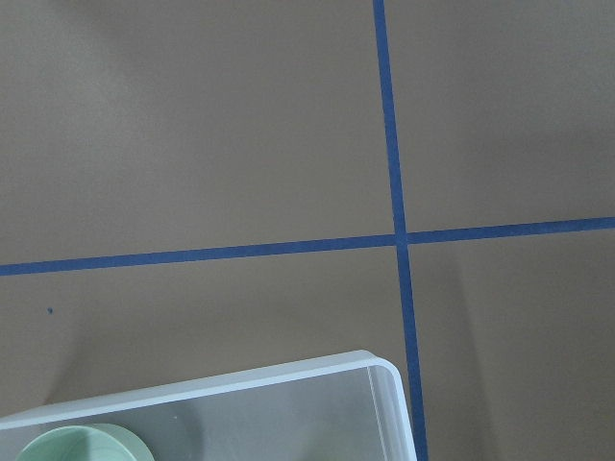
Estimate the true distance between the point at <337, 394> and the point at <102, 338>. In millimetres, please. 209 mm
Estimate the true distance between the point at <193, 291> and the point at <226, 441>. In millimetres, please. 128 mm
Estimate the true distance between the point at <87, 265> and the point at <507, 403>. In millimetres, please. 376 mm
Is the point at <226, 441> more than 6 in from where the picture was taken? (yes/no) yes
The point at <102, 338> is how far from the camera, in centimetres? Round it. 39 cm
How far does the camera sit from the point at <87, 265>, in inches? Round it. 16 in
